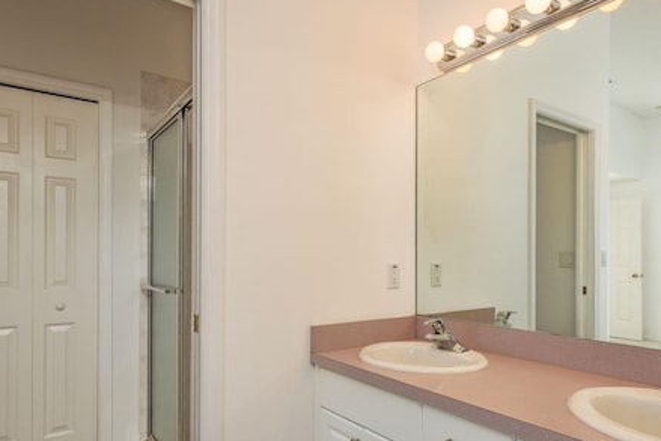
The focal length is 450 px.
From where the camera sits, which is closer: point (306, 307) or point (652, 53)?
point (652, 53)

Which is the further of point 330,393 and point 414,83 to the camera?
point 414,83

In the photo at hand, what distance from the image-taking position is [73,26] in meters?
2.53

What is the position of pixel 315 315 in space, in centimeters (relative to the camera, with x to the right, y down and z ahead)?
(-5, 36, 168)

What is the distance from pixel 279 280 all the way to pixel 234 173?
1.31 feet

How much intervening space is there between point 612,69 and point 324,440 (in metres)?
1.55

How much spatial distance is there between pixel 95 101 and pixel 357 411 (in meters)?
2.15

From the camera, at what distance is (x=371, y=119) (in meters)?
1.90

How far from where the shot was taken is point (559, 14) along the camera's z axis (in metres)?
1.50

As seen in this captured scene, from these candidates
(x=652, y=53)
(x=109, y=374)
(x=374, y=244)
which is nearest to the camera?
(x=652, y=53)

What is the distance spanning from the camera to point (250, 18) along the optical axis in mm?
1628

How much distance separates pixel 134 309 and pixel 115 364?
0.31m

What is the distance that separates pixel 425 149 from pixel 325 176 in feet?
1.75

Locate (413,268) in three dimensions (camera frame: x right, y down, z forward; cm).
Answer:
(37, 22, 200)

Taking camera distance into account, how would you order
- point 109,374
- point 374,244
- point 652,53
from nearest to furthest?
1. point 652,53
2. point 374,244
3. point 109,374

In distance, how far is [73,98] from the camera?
2.51m

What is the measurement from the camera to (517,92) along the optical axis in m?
1.71

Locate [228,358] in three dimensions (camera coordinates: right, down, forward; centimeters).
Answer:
(-34, 46, 149)

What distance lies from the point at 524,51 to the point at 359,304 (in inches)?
44.3

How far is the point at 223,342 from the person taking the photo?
1.48 meters

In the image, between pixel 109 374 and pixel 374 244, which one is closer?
pixel 374 244

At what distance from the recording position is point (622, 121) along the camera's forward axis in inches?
53.4

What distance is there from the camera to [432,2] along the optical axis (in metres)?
2.03
